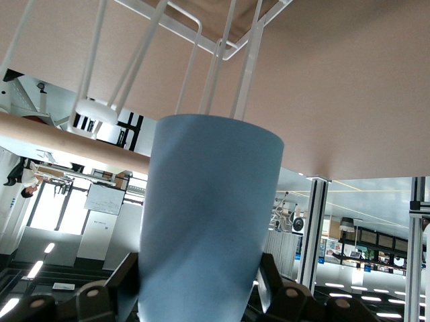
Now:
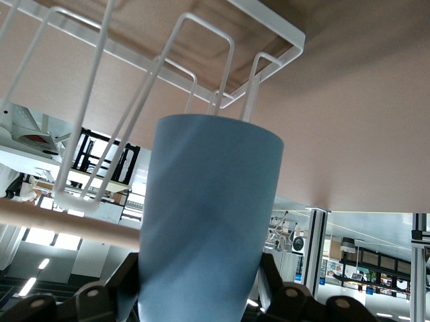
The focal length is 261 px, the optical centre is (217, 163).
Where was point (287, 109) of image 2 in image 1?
[290, 60]
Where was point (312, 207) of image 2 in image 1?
[312, 177]
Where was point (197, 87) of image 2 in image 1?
[201, 37]
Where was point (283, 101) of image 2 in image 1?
[287, 50]
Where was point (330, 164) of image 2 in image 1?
[332, 123]
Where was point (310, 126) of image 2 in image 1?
[312, 79]
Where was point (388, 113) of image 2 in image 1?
[391, 57]
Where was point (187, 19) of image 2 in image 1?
out of view
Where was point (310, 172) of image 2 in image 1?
[311, 135]
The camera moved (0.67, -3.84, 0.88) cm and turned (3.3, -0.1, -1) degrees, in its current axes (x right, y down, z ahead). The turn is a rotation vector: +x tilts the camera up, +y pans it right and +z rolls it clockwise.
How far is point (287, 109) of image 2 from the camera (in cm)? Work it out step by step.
Match in image 1: (290, 60)
Lens distortion: small
Without the rotation = (290, 60) rotated by (-3.3, 0.1, 1) degrees = (291, 78)
Disparity in y = 78 - 109 = -31 px
Pixels from centre = 78 - 163 = -85 px
Depth = (focal length * move down - pixels from centre * move ahead) / disparity = (261 * (-3.84) - (-85) * 0.88) / (-31) = (-1002.24 - (-74.8)) / (-31) = -927.44 / (-31) = 29.9 cm
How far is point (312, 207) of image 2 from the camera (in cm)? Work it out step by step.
Match in image 1: (312, 177)
Lens distortion: small
Without the rotation = (312, 177) rotated by (-3.3, 0.1, 1) degrees = (313, 194)
Disparity in y = 194 - 207 = -13 px
Pixels from centre = 194 - 163 = 31 px
Depth = (focal length * move down - pixels from centre * move ahead) / disparity = (261 * (-3.84) - 31 * 0.88) / (-13) = (-1002.24 - 27.28) / (-13) = -1029.52 / (-13) = 79.2 cm
